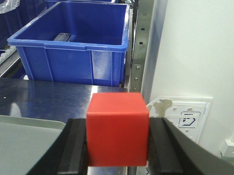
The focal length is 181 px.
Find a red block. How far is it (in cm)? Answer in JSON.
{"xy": [118, 133], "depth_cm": 9.3}
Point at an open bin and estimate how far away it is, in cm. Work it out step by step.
Location: (73, 43)
Endpoints: (11, 36), (128, 45)
Size in pixels = √((128 - 11)² + (45 - 36)²) = 117 px
Physical size ≈ 34.4 cm
Distance = focal length × physical size / size in pixels = 181 × 34.4 / 117 = 53.2 cm
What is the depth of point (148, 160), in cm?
10.1
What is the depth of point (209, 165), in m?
0.065
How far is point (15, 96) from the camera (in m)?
0.513
